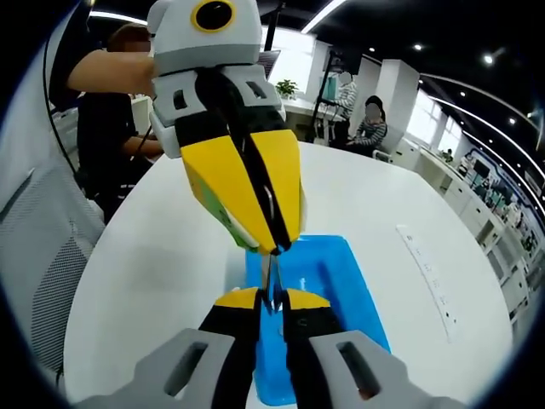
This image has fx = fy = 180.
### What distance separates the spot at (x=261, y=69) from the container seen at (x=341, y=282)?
Close to 0.234 metres.

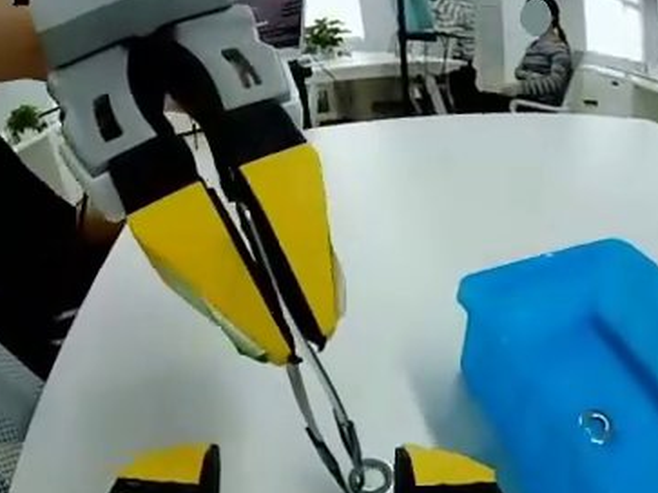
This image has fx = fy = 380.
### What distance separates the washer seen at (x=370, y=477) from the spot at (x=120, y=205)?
Close to 0.137 metres.

